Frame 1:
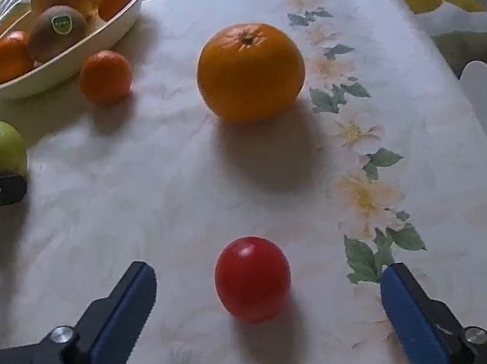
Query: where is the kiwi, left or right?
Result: left
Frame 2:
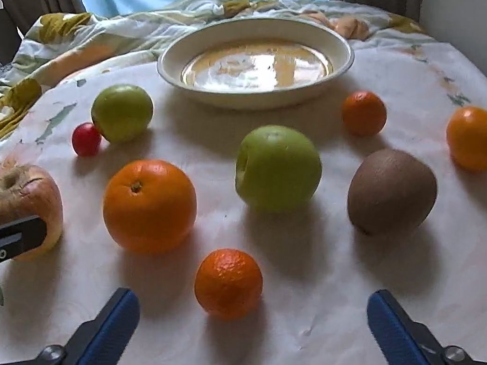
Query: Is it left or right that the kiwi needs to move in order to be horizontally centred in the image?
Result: left
